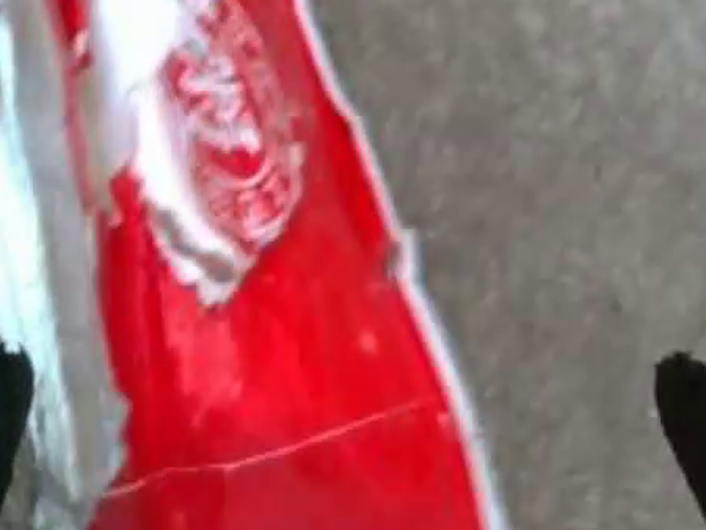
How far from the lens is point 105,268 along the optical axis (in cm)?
12.5

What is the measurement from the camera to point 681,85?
0.20m

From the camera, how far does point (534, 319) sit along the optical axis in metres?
0.18

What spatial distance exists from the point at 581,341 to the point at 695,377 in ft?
0.22

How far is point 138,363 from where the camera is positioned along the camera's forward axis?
125 millimetres

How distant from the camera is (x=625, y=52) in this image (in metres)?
0.20

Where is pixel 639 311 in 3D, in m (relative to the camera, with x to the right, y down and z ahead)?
(0.068, 0.009, 0.190)

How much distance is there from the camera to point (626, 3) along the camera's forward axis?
0.20 metres

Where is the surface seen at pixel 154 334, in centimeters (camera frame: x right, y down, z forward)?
(-3.4, 0.9, 12.6)

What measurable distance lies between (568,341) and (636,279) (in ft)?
0.07

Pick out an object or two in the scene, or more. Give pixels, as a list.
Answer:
- pack (237, 363)

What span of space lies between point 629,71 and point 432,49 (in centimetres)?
5.2

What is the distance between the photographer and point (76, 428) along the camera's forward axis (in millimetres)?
120

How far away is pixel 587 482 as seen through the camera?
18.0 centimetres
